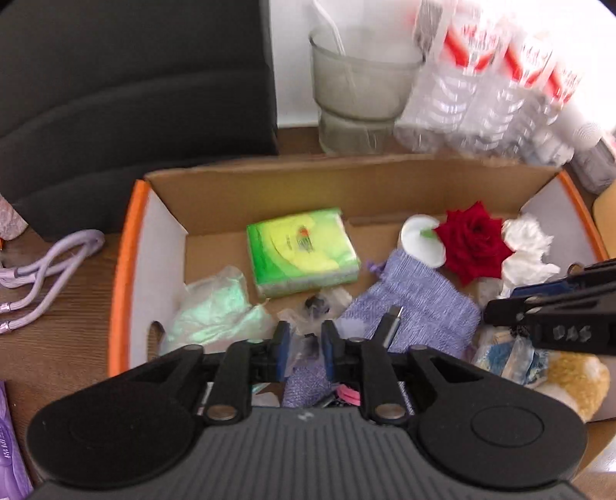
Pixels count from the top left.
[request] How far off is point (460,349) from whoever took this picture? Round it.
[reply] About 7 inches.
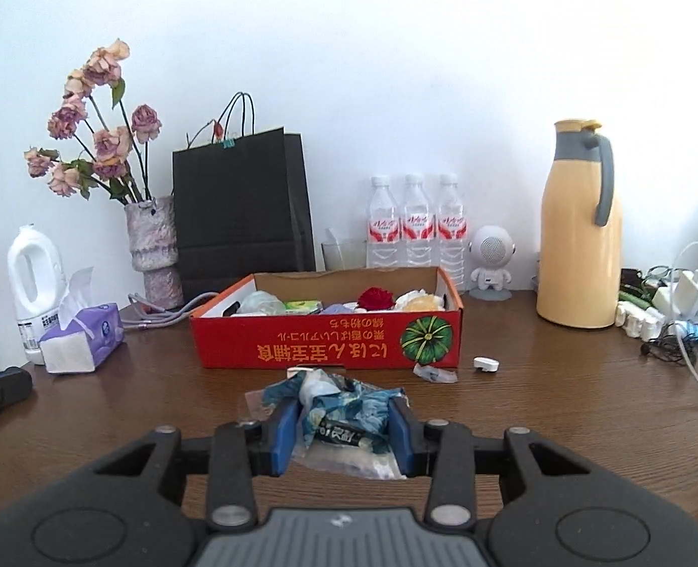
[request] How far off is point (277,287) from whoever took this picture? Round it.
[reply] About 25 inches.
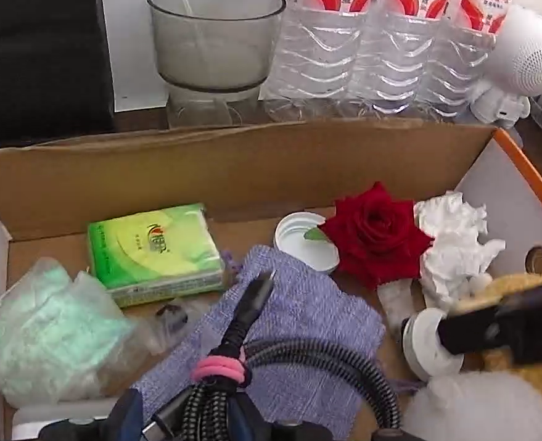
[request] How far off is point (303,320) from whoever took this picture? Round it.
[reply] About 9 inches.
